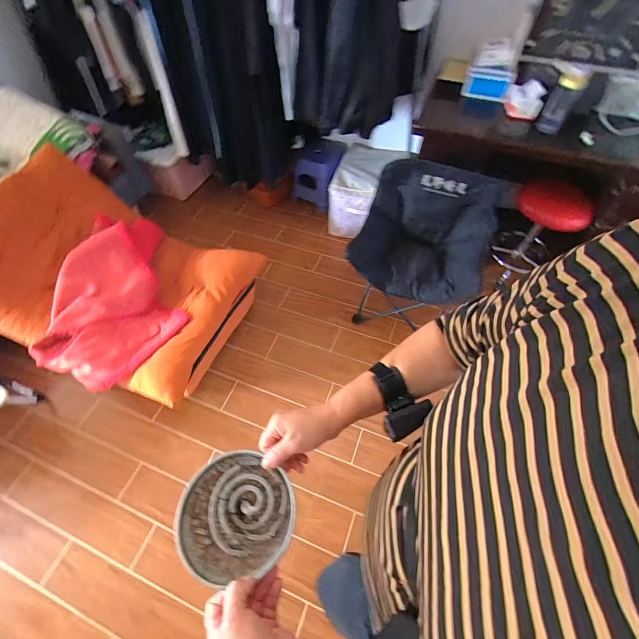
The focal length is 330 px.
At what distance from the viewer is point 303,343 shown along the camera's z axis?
1629 millimetres

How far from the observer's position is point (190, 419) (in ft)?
4.60

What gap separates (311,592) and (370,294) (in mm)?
1248

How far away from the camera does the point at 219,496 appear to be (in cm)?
41.4

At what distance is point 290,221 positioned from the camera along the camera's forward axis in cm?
212.3

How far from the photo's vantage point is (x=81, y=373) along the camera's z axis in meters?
1.21

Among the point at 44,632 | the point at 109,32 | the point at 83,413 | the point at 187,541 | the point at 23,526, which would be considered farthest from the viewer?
the point at 109,32

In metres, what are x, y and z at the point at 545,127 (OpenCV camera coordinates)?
(0.883, -0.752, 1.277)

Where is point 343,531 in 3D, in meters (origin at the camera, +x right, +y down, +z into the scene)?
(0.087, 0.776, 1.195)

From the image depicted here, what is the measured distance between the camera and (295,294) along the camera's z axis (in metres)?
1.82

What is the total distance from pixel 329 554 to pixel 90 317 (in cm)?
128.3

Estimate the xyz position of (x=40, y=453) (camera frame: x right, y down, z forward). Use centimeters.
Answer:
(-116.1, 55.5, 135.9)

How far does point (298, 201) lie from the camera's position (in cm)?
215.8

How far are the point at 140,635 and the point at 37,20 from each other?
293.5cm

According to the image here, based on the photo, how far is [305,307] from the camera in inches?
69.69

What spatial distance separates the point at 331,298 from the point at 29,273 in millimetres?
1465

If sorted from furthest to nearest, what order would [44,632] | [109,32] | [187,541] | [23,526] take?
[109,32] → [23,526] → [44,632] → [187,541]

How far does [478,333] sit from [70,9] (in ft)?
8.35

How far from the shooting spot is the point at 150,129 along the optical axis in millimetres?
2016

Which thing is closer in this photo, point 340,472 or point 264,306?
point 340,472

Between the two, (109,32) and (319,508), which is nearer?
(319,508)

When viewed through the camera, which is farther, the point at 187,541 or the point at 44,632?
the point at 44,632

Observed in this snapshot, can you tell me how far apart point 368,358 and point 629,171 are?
1294 mm
